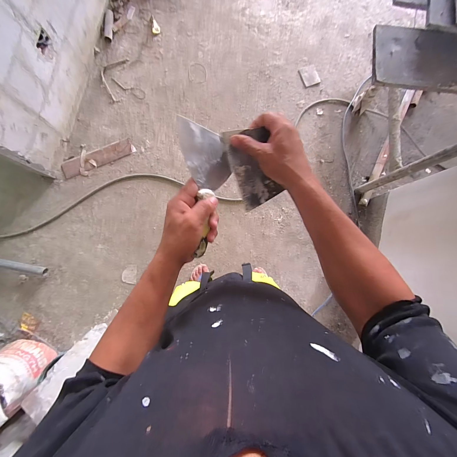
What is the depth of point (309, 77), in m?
1.524
